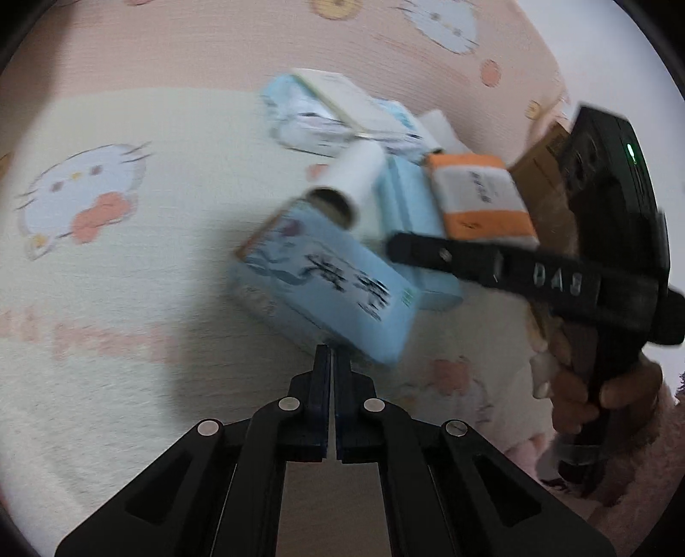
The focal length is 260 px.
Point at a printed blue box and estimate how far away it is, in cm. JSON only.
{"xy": [303, 273], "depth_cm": 12.7}
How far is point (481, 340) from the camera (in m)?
0.231
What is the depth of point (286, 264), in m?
0.127
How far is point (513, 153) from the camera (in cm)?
49.1
